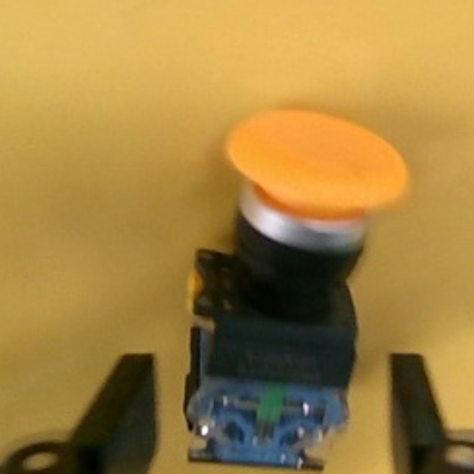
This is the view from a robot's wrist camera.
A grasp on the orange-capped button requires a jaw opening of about 3.8cm.
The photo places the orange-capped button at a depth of 15.2cm.
